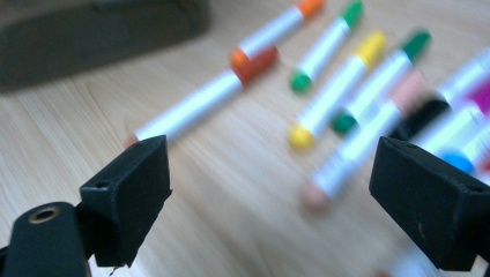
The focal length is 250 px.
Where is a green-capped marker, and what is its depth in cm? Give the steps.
Position in the image: (316, 60)
Endpoints: (319, 40), (335, 51)
Size in pixels = sqrt((335 - 319)^2 + (51 - 40)^2) = 19 px
Real size ≈ 1.6 cm
Distance = focal length * real size / size in pixels = 250 * 1.6 / 19 = 21.1 cm
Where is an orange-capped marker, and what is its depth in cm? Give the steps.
Position in the image: (191, 110)
Endpoints: (196, 91), (211, 112)
Size in pixels = sqrt((211 - 196)^2 + (112 - 91)^2) = 26 px
Real size ≈ 1.7 cm
Distance = focal length * real size / size in pixels = 250 * 1.7 / 26 = 16.3 cm
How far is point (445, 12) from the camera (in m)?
0.253
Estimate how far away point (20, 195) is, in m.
0.147
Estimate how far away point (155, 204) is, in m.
0.079
